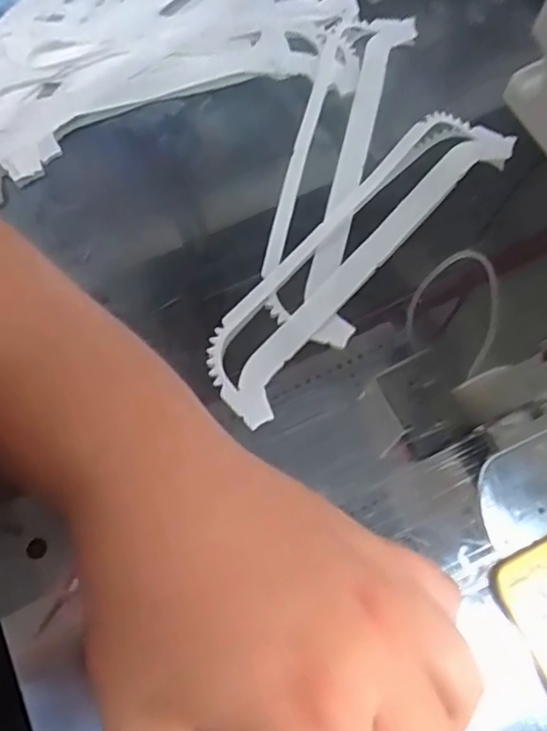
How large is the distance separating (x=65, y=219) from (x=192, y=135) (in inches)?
3.10

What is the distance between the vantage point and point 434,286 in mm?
481

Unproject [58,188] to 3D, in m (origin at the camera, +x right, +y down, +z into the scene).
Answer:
(-0.110, -0.090, 0.301)

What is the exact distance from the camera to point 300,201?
0.961ft

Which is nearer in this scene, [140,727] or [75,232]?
[140,727]

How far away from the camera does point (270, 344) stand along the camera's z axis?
0.266m

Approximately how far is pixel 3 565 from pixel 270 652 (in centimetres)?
14.9

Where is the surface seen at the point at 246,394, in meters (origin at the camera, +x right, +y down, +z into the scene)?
(-0.012, 0.013, 0.261)

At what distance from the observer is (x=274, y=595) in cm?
14.7

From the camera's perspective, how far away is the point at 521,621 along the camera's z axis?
0.230 m

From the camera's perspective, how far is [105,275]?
0.927ft

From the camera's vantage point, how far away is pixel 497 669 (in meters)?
0.227

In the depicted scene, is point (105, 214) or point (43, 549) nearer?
point (43, 549)

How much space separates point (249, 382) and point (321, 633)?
135mm

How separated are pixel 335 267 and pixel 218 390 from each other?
8.0 cm

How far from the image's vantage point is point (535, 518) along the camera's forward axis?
242 millimetres

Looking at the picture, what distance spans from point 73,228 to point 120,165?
0.138 feet

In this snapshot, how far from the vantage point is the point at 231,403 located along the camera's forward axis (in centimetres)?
26.1

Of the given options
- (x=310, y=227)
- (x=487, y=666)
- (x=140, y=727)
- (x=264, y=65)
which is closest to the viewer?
(x=140, y=727)

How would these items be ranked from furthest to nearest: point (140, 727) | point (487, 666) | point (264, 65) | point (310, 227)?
point (264, 65)
point (310, 227)
point (487, 666)
point (140, 727)

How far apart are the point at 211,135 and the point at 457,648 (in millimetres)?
259

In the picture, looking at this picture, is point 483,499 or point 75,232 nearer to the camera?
point 483,499

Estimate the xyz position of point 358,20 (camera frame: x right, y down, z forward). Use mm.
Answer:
(47, -190, 327)
